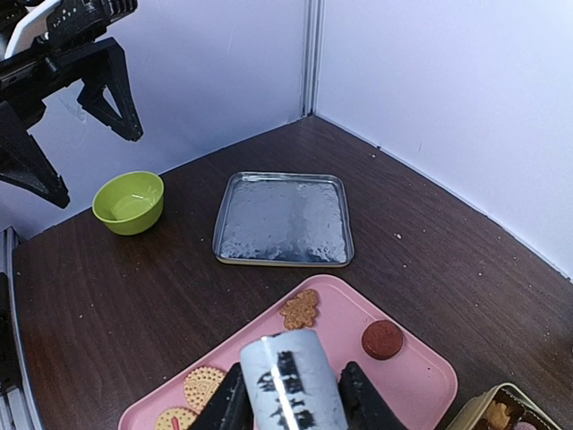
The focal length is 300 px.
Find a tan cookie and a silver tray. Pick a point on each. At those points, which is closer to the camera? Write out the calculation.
Tan cookie: at (299, 313), depth ≈ 32.2 cm
Silver tray: at (279, 219), depth ≈ 44.1 cm
Comparison: 32.2 < 44.1
Answer: tan cookie
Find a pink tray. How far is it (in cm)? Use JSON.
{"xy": [416, 381], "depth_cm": 27.0}
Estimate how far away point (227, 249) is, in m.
0.394
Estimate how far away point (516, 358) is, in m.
0.279
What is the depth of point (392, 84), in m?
0.542
